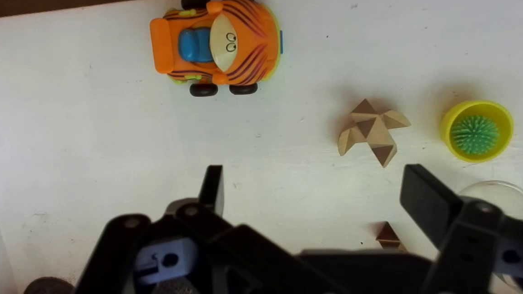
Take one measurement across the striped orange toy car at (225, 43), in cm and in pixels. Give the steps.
Actual span ≈ 12.9 cm
Opposite edges: (153, 50), (281, 38)
Span in pixels = √((281 − 153)² + (50 − 38)²) = 129 px
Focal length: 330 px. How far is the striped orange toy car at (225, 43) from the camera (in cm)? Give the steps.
Depth = focal length × actual span ÷ span in pixels = 330 × 12.9 ÷ 129 = 33.0 cm
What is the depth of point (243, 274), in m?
0.080
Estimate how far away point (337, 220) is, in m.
0.391
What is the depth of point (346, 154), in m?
0.371
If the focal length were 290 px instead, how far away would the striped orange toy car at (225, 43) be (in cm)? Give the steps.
Depth = focal length × actual span ÷ span in pixels = 290 × 12.9 ÷ 129 = 29.0 cm
